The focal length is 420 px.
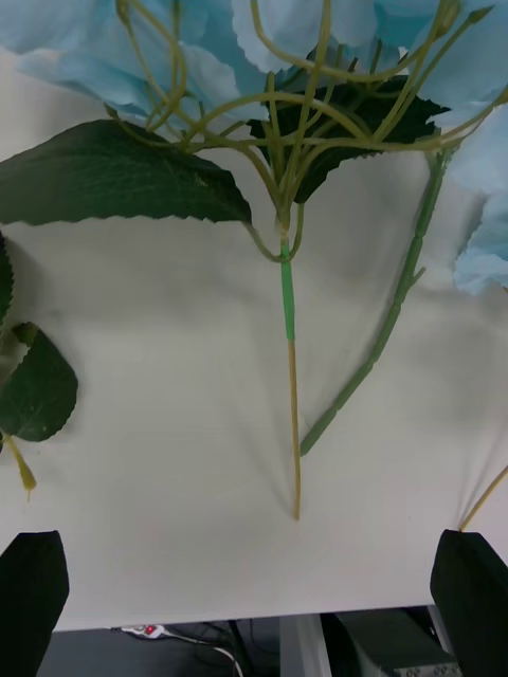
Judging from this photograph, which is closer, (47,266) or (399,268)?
(47,266)

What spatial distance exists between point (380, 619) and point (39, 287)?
0.541m

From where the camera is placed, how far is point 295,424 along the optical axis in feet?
0.729

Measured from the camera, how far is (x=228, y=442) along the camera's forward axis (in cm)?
21.6

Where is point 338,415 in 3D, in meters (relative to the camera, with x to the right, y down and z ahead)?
(0.048, 0.042, 0.228)

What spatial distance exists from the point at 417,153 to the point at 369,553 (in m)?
0.241

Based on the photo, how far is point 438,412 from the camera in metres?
0.247

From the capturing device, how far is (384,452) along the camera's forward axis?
0.245m

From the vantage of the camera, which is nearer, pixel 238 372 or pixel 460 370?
pixel 238 372

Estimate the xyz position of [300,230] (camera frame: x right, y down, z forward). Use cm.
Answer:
(2.2, -5.0, 19.0)

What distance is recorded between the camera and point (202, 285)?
0.615 ft

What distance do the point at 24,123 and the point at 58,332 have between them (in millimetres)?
82

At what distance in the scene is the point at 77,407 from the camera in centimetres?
19.0

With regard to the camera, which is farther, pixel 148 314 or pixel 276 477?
pixel 276 477

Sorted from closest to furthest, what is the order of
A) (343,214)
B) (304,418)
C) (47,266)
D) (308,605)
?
(47,266) → (343,214) → (304,418) → (308,605)

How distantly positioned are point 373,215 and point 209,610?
0.802 feet

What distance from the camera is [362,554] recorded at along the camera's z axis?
26.8 cm

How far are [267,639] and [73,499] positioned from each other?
0.467 m

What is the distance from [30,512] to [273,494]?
12.5cm

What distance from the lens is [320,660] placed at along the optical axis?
455 millimetres

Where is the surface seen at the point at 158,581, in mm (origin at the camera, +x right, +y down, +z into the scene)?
(-53, 137, 233)

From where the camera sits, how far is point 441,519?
0.277 m

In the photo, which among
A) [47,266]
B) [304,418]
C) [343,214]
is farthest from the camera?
[304,418]
